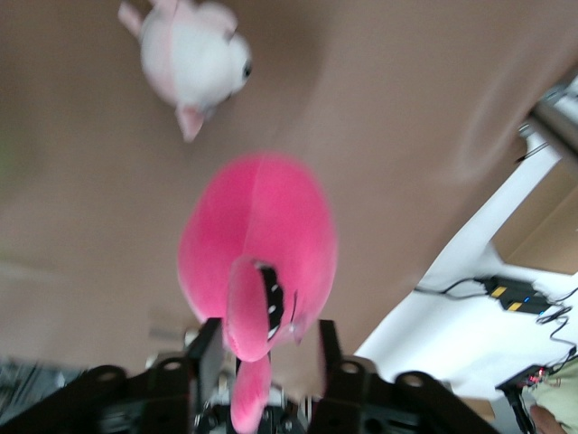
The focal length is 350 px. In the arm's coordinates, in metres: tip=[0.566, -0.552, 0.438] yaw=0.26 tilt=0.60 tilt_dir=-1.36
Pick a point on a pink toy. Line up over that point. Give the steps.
Pink toy: at (257, 250)
Where the gripper would land: (274, 295)
Error right in the image ≈ -0.012 m
Error up in the image ≈ 0.001 m
Image right, in the arm's axes = (cos(yaw), sin(yaw)) = (cos(0.26), sin(0.26)) = (0.966, 0.257)
Image up, in the arm's axes = (-sin(yaw), cos(yaw)) = (-0.257, 0.966)
Move = error right * image right + error up * image up = -0.012 * (0.966, 0.257) + 0.001 * (-0.257, 0.966) = (-0.012, -0.002) m
Goal = tip + move = (0.566, -0.552) + (-0.012, -0.002) = (0.554, -0.554) m
Length of the move = sqrt((-0.012)^2 + (-0.002)^2) = 0.012 m
Lined up before moving (within 0.02 m)? 0.012 < 0.02, so yes
